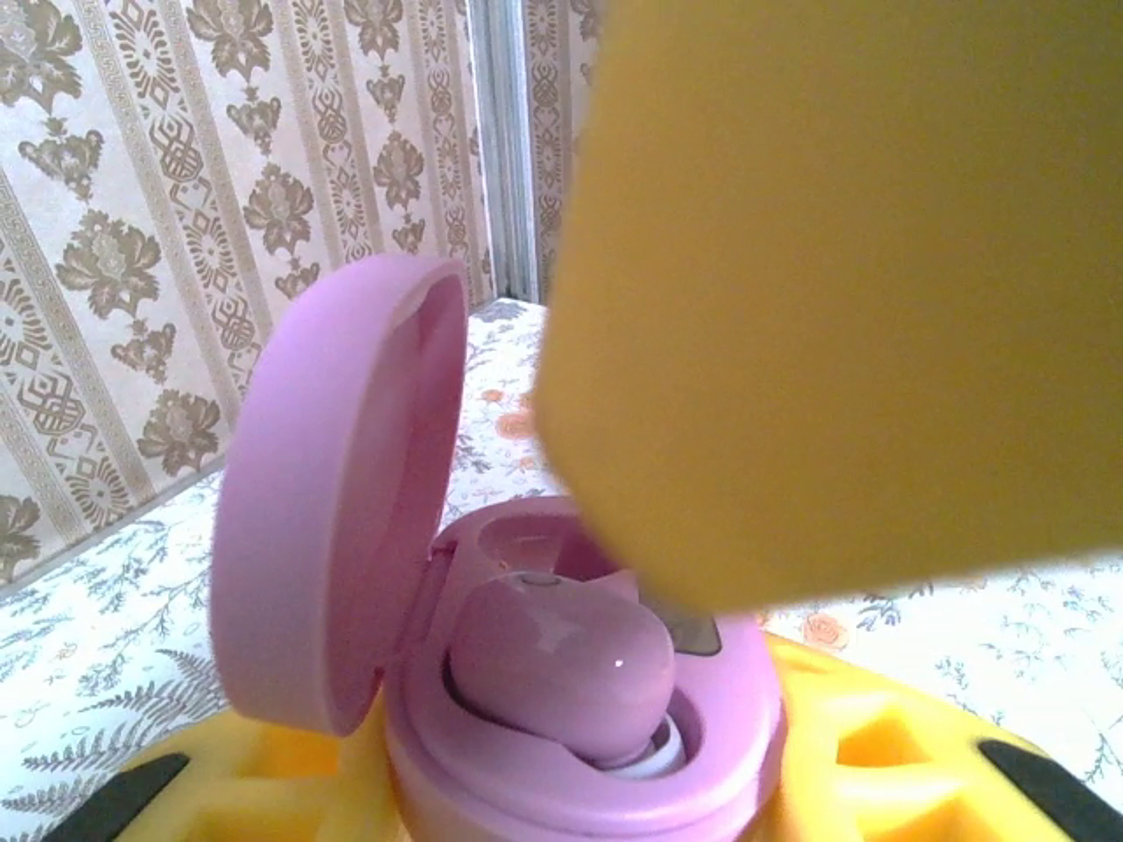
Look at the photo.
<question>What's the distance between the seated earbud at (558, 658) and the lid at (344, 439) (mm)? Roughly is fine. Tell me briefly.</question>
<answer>They're about 26 mm apart.</answer>
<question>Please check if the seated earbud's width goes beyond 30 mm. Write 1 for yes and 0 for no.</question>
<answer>0</answer>
